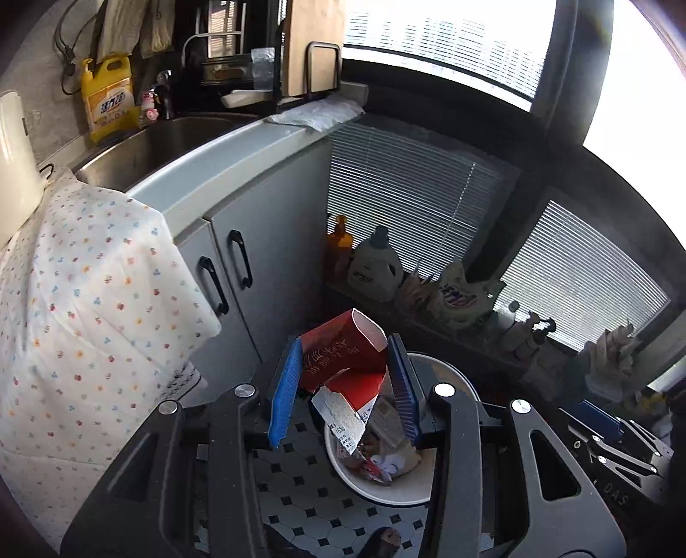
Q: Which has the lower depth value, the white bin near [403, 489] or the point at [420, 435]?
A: the point at [420, 435]
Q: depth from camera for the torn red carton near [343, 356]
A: around 120 millimetres
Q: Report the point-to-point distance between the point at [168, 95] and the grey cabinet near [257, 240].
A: around 451 millimetres
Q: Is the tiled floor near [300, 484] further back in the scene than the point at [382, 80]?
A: yes
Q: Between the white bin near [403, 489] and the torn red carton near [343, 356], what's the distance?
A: around 392 millimetres
